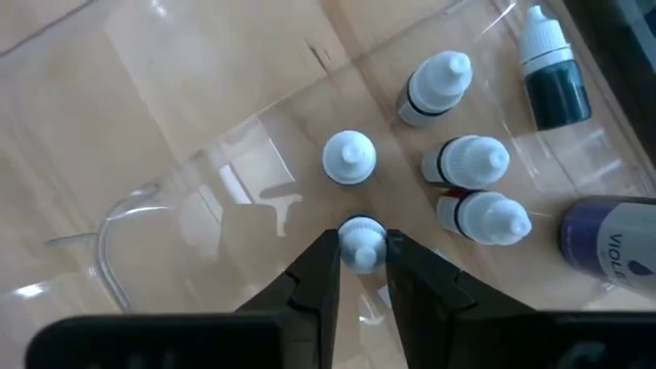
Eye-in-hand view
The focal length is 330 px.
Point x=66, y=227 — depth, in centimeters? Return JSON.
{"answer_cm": 14.7}
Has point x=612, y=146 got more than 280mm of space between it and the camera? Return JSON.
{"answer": false}
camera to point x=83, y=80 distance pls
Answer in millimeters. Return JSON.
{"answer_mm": 147}
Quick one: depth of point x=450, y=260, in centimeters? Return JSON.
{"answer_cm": 14.6}
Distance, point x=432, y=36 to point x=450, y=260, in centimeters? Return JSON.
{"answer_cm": 10.0}
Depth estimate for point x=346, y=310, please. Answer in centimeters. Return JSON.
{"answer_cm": 14.7}
